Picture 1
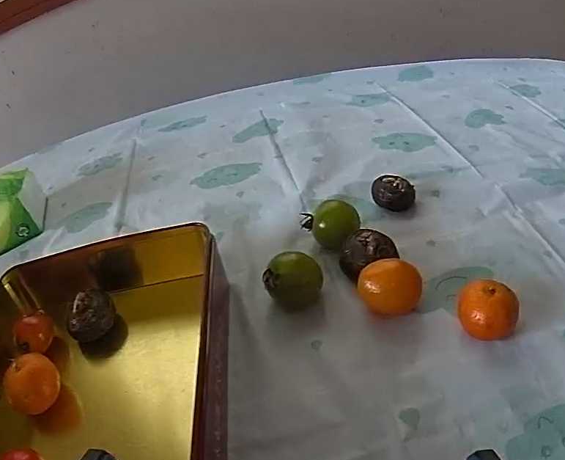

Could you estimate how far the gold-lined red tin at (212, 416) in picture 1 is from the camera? About 20.2 centimeters.
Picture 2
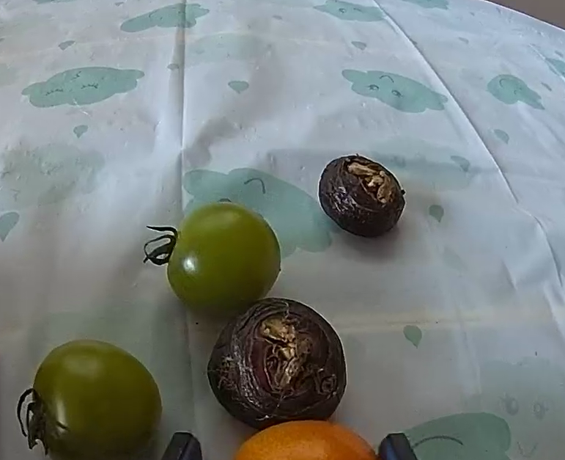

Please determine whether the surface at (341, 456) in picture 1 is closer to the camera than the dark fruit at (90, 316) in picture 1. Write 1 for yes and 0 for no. 1
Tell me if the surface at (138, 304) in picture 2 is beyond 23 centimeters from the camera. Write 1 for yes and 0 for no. 0
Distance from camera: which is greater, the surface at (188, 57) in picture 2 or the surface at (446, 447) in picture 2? the surface at (188, 57) in picture 2
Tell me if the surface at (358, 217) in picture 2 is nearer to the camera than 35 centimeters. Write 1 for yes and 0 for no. 1
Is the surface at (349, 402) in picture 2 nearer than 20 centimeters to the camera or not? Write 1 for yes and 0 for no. 1
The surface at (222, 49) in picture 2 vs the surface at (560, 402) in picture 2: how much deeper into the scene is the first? By about 13.0 centimeters.
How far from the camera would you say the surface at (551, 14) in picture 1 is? I'd say 85.7 centimeters.
